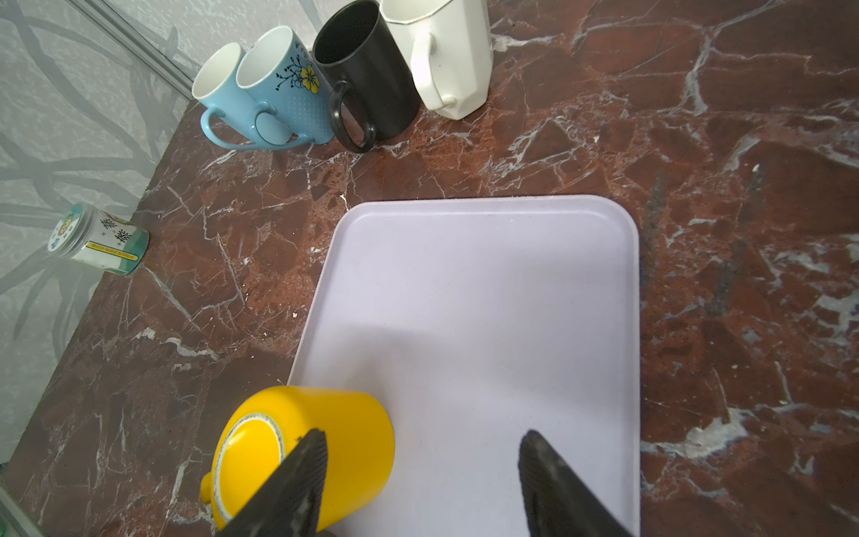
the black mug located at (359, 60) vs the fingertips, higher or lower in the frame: higher
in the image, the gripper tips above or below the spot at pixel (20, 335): below
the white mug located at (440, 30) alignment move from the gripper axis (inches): right: 0.8, up: 5.4
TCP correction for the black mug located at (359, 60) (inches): left: 2.0, up: 4.9
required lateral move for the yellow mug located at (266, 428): left
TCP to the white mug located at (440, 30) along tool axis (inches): 8.9
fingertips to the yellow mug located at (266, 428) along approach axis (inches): 2.1
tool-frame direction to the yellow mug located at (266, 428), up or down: down
